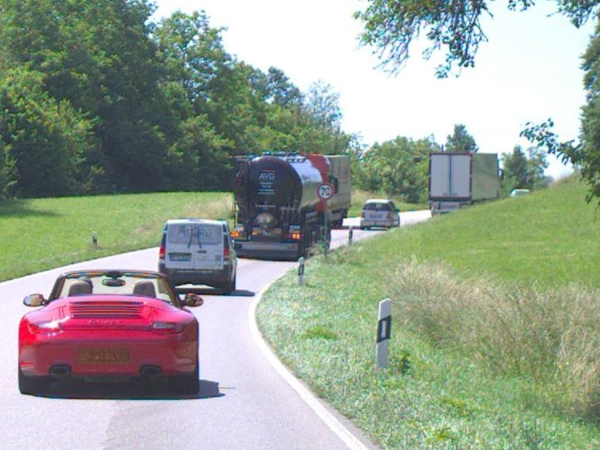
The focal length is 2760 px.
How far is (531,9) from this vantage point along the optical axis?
3172 centimetres

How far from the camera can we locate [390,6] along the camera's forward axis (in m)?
31.3

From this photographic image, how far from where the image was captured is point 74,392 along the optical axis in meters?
28.2

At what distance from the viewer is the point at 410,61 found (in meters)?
31.2

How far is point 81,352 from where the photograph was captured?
2649 cm

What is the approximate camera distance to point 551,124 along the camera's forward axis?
2952 centimetres

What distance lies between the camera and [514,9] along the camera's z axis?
104ft

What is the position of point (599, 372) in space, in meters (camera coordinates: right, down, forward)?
(3.81, 1.88, 35.45)

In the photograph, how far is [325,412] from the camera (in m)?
25.2

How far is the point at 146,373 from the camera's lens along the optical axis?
26517mm
